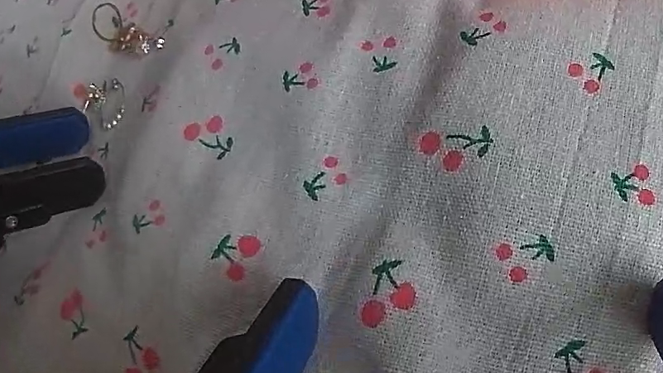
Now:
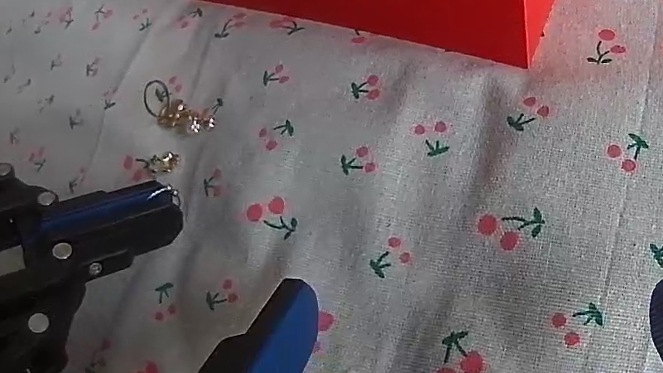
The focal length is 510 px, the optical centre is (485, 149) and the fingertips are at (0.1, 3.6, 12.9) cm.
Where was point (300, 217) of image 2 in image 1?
[237, 137]
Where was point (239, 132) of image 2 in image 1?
[186, 51]
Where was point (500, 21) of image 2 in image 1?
out of view
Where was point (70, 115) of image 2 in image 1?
[28, 43]
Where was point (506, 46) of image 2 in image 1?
out of view
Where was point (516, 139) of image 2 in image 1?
[468, 53]
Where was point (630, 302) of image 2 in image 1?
[586, 236]
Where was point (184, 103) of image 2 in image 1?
[136, 26]
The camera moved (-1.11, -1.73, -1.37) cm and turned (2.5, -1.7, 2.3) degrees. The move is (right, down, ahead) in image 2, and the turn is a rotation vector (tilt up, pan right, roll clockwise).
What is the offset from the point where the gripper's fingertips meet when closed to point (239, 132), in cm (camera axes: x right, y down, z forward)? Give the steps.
In image 1: (186, 51)
Lens distortion: too large to triangulate
Depth by eye ≈ 17.4 cm
Right of the camera ≈ -9.1 cm
Down from the camera ≈ -0.6 cm
From the fingertips = (right, down, depth) - fingertips = (-9.1, -0.6, 17.4) - (0.1, 3.6, 12.9) = (-9.2, -4.2, 4.5) cm
Between the fingers? no
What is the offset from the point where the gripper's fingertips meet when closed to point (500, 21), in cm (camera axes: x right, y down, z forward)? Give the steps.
In image 1: out of view, so can't triangulate
Depth by eye ≈ 15.5 cm
Right of the camera = (x - centre x) · depth / focal length = (500 - 485) · 15.5 / 510 = 0.5 cm
Down from the camera = (y - centre y) · depth / focal length = (21 - 149) · 15.5 / 510 = -3.9 cm
From the fingertips = (right, down, depth) - fingertips = (0.5, -3.9, 15.5) - (0.1, 3.6, 12.9) = (0.4, -7.5, 2.6) cm
Between the fingers? no
